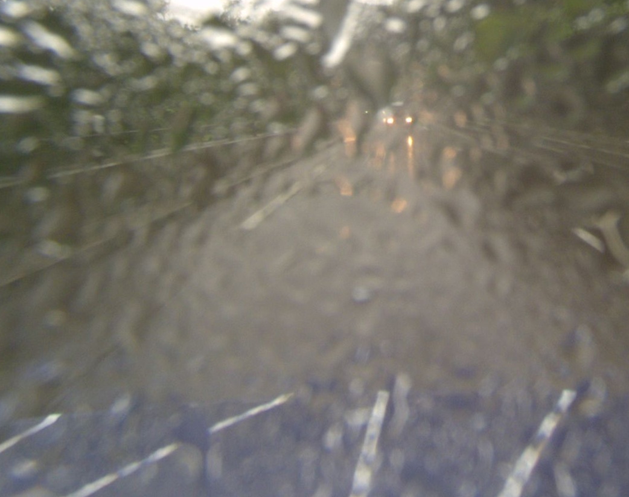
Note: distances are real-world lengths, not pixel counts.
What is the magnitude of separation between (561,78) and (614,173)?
57.6 feet

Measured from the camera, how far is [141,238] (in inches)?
287

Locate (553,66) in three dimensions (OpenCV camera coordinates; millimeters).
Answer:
(12929, -9612, 26861)

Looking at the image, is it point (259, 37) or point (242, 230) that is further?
point (259, 37)

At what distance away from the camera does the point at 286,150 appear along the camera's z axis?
1786 cm

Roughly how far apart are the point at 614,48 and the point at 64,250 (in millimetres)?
20284

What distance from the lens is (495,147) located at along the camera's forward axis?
17.3 m

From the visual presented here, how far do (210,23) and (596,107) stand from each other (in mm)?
62850

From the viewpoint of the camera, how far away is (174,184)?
32.2 feet

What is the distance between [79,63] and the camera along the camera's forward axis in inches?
568

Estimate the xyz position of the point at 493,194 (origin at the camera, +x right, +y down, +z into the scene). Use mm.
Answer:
(3099, -919, 9140)

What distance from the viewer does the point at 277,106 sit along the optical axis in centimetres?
3505

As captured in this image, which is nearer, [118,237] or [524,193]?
[118,237]

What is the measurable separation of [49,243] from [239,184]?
17.1 feet

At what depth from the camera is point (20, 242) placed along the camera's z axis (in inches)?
250

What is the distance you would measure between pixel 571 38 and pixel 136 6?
804 inches

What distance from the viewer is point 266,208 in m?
9.66

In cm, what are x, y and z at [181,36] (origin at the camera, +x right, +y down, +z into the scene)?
(-1160, -1863, 4731)

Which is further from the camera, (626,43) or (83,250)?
(626,43)

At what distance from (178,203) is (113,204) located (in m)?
1.60

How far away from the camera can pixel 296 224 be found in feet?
24.7

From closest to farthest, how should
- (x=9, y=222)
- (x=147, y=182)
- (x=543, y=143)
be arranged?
(x=9, y=222) → (x=147, y=182) → (x=543, y=143)

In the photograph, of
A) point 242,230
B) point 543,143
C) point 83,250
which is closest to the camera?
point 83,250
